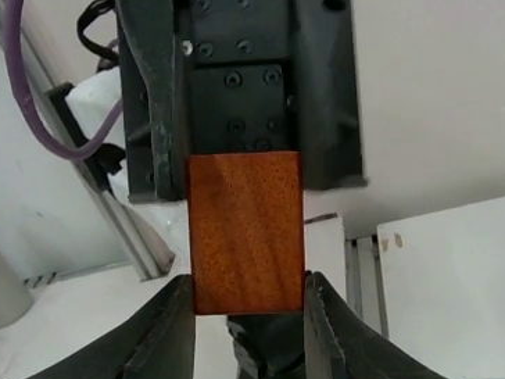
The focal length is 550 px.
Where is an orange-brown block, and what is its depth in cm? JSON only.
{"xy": [244, 196], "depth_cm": 14.3}
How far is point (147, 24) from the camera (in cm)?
18.0
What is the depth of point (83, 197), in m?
0.879
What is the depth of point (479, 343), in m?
0.544
